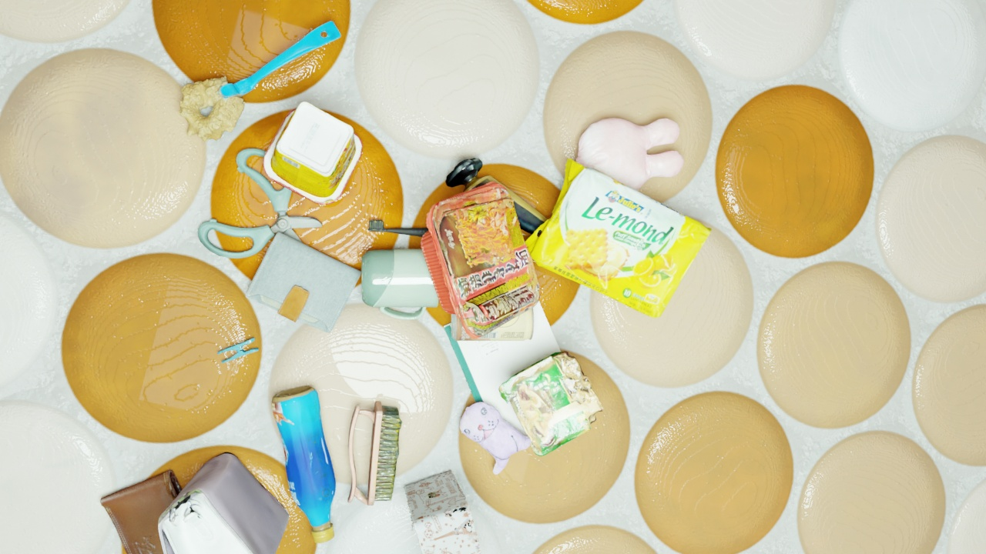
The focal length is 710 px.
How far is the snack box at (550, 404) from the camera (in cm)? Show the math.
Edge pixels: (532, 365), (574, 438)
True size ≈ 12.1 cm
Size in pixels = √((574 − 532)² + (438 − 365)²) = 84 px
Depth = focal length × true size / size in pixels = 710 × 12.1 / 84 = 102.3 cm
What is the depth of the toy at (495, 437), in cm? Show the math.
Edge pixels: (466, 407), (511, 456)
True size ≈ 9.9 cm
Size in pixels = √((511 − 466)² + (456 − 407)²) = 67 px
Depth = focal length × true size / size in pixels = 710 × 9.9 / 67 = 104.9 cm
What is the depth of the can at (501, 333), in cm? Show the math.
Edge pixels: (451, 332), (533, 323)
True size ≈ 12.0 cm
Size in pixels = √((533 − 451)² + (332 − 323)²) = 82 px
Depth = focal length × true size / size in pixels = 710 × 12.0 / 82 = 103.9 cm
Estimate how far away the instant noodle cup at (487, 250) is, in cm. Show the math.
Edge pixels: (444, 200), (491, 339)
True size ≈ 20.0 cm
Size in pixels = √((491 − 444)² + (339 − 200)²) = 147 px
Depth = focal length × true size / size in pixels = 710 × 20.0 / 147 = 96.6 cm
